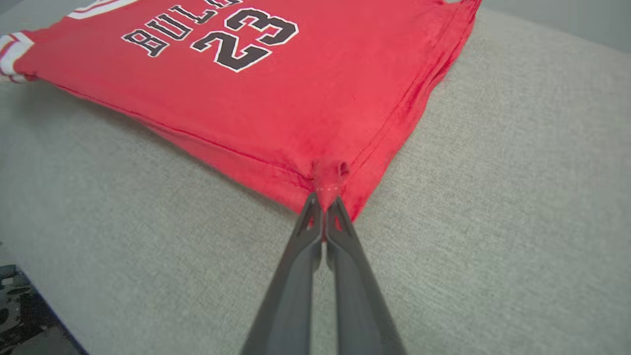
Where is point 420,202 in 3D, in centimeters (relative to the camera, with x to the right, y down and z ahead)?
(7.2, 1.8, 16.3)

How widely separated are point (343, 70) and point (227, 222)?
5.90 inches

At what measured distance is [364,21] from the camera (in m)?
0.228

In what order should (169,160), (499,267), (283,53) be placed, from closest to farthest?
(499,267)
(169,160)
(283,53)

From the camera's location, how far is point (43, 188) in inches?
8.02

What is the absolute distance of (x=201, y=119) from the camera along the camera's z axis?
0.603 ft

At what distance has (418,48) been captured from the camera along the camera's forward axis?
20.6 centimetres

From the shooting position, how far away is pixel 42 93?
0.803ft

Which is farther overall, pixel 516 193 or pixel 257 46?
pixel 257 46

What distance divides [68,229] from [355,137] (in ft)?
0.775

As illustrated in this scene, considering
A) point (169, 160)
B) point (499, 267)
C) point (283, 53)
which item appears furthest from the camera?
point (283, 53)

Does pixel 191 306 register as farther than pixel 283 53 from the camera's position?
No

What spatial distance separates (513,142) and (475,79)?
66mm

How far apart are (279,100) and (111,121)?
6.27 inches

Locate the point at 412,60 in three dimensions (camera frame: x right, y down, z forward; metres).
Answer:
(0.082, -0.096, 0.201)

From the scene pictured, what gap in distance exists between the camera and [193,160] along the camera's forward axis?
0.626ft

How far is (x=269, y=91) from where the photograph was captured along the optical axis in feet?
0.640

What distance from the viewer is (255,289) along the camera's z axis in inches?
6.05

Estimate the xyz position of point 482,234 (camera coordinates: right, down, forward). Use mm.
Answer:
(107, 38, 152)

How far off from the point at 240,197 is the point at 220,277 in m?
0.055

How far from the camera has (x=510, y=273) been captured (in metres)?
0.142

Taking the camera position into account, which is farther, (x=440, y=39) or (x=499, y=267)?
(x=440, y=39)

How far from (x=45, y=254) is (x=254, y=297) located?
0.593 feet
